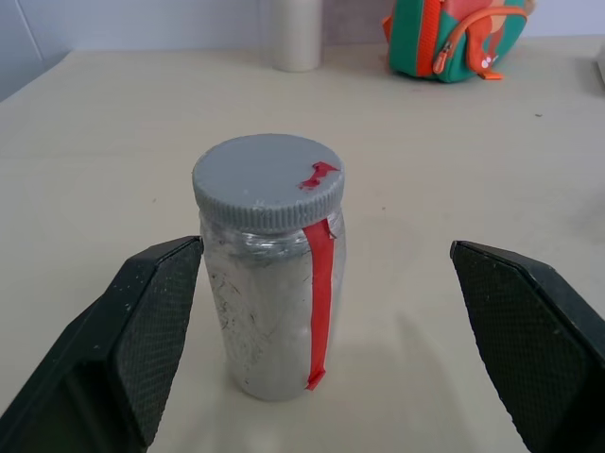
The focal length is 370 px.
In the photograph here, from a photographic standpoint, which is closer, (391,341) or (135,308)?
(135,308)

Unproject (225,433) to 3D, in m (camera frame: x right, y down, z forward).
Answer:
(-0.030, 0.083, 0.149)

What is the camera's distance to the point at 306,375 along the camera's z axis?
152mm

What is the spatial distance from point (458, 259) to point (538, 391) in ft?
0.134

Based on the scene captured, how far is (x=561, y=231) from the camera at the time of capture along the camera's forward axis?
0.811 ft

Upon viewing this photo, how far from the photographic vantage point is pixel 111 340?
5.9cm

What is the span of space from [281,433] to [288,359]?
3.6cm

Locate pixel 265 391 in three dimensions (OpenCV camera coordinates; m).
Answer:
(-0.015, 0.068, 0.153)

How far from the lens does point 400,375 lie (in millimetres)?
168

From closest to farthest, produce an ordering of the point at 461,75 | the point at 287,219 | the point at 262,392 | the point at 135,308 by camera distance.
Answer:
the point at 135,308, the point at 287,219, the point at 262,392, the point at 461,75

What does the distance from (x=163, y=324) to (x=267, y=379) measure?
0.086 metres

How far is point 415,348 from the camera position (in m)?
0.179

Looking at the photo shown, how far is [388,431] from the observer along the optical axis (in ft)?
0.486

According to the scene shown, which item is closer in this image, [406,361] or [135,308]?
[135,308]

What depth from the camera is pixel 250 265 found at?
0.108 metres

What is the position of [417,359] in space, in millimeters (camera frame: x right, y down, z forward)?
(55, 62, 174)

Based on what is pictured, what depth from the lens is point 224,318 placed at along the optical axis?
132 mm

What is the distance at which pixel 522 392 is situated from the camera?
0.071m

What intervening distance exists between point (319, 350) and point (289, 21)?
499 millimetres

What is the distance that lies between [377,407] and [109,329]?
5.12 inches

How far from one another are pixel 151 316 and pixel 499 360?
72 millimetres

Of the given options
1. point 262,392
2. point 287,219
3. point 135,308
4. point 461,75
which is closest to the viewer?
point 135,308

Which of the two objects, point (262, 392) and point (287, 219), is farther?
point (262, 392)
